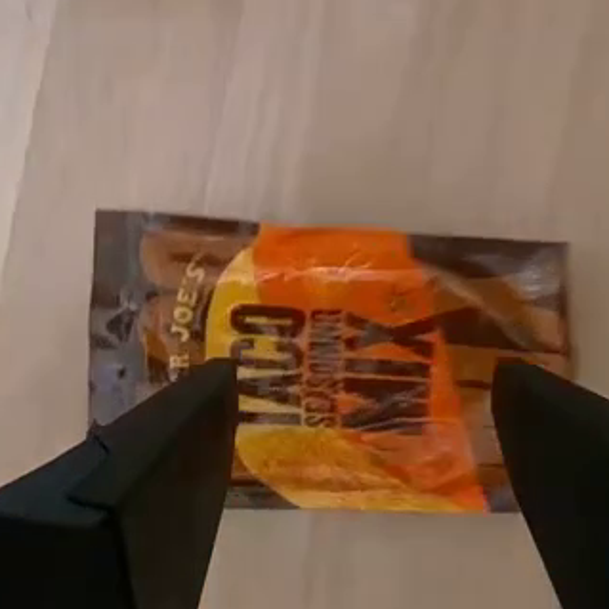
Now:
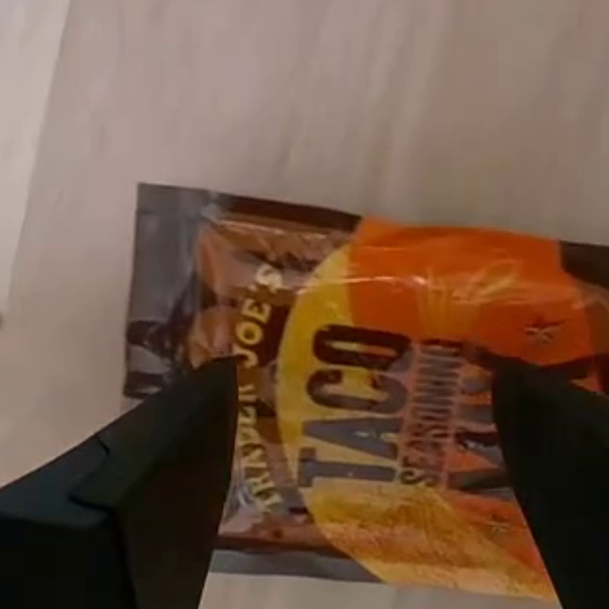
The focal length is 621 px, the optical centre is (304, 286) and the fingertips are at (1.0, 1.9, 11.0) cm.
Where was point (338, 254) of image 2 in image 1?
[246, 252]
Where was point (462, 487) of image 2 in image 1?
[352, 425]
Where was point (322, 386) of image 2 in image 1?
[239, 352]
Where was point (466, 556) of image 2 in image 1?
[360, 480]
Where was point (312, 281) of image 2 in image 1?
[227, 273]
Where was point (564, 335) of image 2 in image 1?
[413, 301]
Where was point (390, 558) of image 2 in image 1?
[302, 487]
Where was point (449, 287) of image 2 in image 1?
[328, 271]
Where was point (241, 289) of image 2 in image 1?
[175, 282]
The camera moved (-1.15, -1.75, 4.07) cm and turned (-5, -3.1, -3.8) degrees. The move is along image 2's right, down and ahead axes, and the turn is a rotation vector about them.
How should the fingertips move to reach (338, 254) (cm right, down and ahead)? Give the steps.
In image 1: (246, 252)
Lens distortion: small
Without the rotation = (246, 252) rotated by (5, 3.1, 3.8) degrees = (284, 195)
Disparity in y = 195 - 254 = -59 px
Pixels from centre = 195 - 286 = -91 px
Depth = (focal length * move down - pixels from centre * move ahead) / disparity = (621 * (-1.75) - (-91) * 4.07) / (-59) = (-1086.75 - (-370.37)) / (-59) = -716.38 / (-59) = 12.1 cm
Right of the camera = (x - centre x) * depth / focal length = (338 - 304) * 12.1 / 621 = 0.7 cm
Down from the camera = (y - centre y) * depth / focal length = (254 - 286) * 12.1 / 621 = -0.6 cm
Offset = (right, down, depth) - fingertips = (0.7, -0.6, 12.1) - (1.0, 1.9, 11.0) = (-0.3, -2.5, 1.1) cm
Would the fingertips close on that exact spot? no
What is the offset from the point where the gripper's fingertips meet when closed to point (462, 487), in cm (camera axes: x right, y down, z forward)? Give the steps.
In image 1: (352, 425)
Lens distortion: small
Without the rotation = (352, 425) rotated by (5, 3.1, 3.8) degrees = (377, 374)
Disparity in y = 374 - 487 = -113 px
Pixels from centre = 374 - 286 = 88 px
Depth = (focal length * move down - pixels from centre * move ahead) / disparity = (621 * (-1.75) - 88 * 4.07) / (-113) = (-1086.75 - 358.16) / (-113) = -1444.91 / (-113) = 12.8 cm
Right of the camera = (x - centre x) * depth / focal length = (462 - 304) * 12.8 / 621 = 3.3 cm
Down from the camera = (y - centre y) * depth / focal length = (487 - 286) * 12.8 / 621 = 4.1 cm
Offset = (right, down, depth) - fingertips = (3.3, 4.1, 12.8) - (1.0, 1.9, 11.0) = (2.3, 2.2, 1.8) cm
Would the fingertips close on that exact spot? no
